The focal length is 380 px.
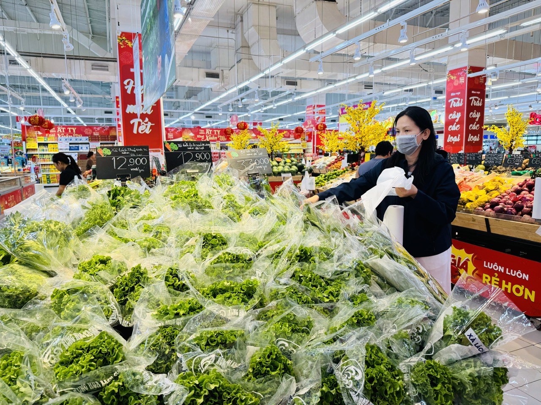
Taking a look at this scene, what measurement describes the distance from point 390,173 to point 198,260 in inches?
42.1

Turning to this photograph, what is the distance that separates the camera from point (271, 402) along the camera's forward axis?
32.2 inches

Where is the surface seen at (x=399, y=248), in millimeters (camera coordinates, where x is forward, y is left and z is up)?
(1509, -506, -180)

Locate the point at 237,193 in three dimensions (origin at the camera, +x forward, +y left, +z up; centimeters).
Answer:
(246, 21, 6)

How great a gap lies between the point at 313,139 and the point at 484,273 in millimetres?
17606

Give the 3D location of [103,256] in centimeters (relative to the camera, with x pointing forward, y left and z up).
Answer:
(141, 61, -20)

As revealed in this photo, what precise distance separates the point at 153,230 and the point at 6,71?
36.4 feet

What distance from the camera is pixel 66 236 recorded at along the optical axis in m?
1.59

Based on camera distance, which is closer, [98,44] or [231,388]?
[231,388]

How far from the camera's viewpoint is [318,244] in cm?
148

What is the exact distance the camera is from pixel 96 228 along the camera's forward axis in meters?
1.80

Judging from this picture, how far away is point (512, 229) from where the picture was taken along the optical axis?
3594mm

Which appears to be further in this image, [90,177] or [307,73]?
[307,73]

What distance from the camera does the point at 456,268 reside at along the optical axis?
4.22m

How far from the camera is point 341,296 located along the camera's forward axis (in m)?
1.14

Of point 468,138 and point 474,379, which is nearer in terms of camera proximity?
point 474,379

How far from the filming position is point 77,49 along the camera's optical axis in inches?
559

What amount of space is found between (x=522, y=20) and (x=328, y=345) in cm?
952

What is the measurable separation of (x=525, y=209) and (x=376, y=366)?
3.60m

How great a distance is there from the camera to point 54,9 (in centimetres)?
570

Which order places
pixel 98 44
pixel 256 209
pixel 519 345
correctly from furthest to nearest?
pixel 98 44 > pixel 519 345 > pixel 256 209

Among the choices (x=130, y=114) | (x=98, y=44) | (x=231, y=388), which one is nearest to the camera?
(x=231, y=388)

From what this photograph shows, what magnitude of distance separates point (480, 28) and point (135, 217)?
12.3 metres
